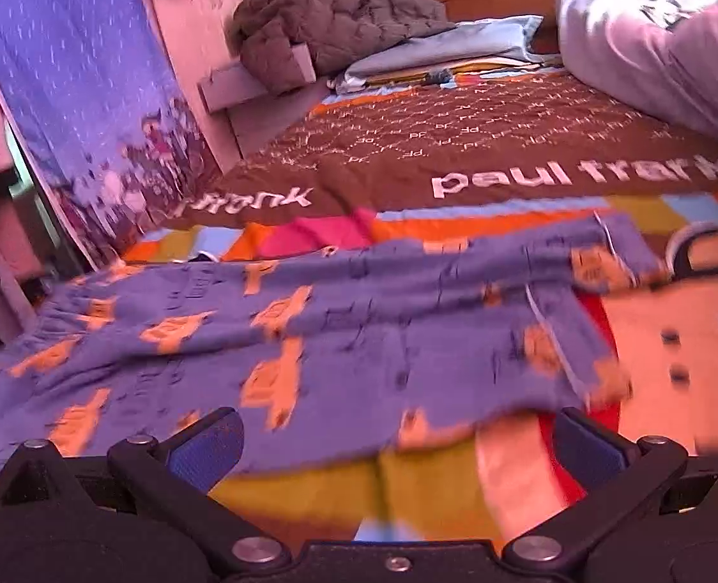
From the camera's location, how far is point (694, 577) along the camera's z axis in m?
0.040

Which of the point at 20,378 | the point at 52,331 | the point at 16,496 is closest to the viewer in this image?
the point at 16,496

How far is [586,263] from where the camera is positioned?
34.8 centimetres

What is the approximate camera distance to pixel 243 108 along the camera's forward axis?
1604 millimetres

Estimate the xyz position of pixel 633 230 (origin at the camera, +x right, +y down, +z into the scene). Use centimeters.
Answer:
(24.6, -5.6, 37.7)

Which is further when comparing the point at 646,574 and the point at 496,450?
the point at 496,450

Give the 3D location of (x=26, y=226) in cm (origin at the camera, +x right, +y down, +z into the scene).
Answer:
(-86.4, -16.9, 100.9)

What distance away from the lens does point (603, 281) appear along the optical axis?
329mm

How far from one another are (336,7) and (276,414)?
1527mm

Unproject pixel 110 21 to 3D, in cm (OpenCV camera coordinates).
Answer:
(-69.6, -73.3, 102.5)

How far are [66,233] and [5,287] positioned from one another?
20.4 centimetres

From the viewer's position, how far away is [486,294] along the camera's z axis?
0.362 meters

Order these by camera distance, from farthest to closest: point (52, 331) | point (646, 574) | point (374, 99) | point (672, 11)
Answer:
point (374, 99) → point (672, 11) → point (52, 331) → point (646, 574)

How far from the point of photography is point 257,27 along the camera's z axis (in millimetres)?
1502

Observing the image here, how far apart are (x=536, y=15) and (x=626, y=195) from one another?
140.3cm

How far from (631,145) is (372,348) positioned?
0.497 meters

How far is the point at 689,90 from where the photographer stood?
0.528 metres

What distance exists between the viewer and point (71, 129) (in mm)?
954

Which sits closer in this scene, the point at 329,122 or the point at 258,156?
the point at 258,156

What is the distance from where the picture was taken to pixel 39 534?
0.051m

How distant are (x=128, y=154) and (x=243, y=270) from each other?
85.3 centimetres

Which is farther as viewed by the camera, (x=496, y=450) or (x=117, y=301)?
(x=117, y=301)

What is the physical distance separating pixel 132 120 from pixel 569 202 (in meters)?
1.115
